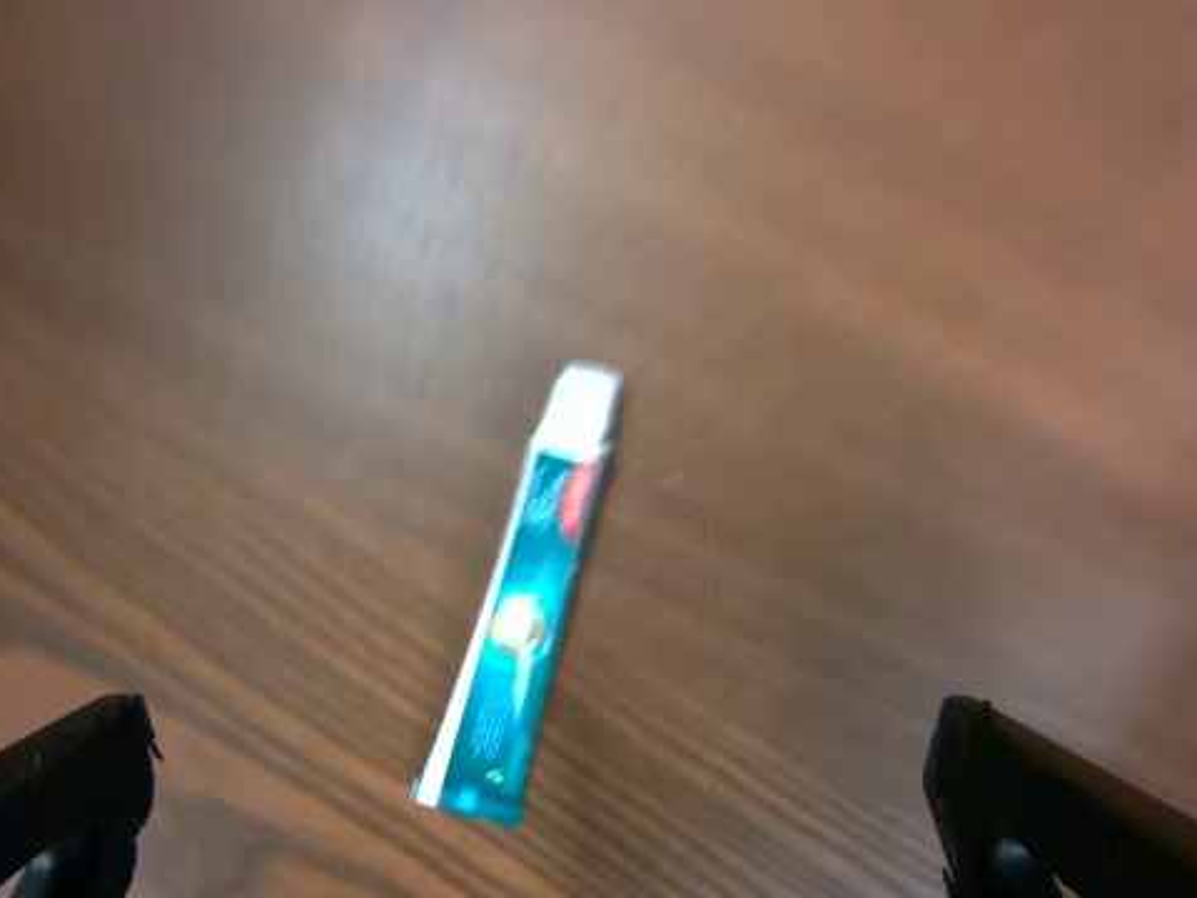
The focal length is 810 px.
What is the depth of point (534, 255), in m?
0.245
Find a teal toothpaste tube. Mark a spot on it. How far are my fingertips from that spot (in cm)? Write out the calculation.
Where the fingertips would meet: at (536, 738), depth: about 9.5 cm
Teal toothpaste tube: at (480, 759), depth: about 24.9 cm
Ahead = object depth - fingertip depth = 24.9 - 9.5 = 15.4 cm
Right of the fingertips: about -1.9 cm
Down from the fingertips: about 6.1 cm
Distance = sqrt(ahead^2 + right^2 + down^2) = sqrt(15.4^2 + (-1.9)^2 + 6.1^2) = 16.7 cm
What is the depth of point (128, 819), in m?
0.090
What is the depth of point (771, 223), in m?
0.238
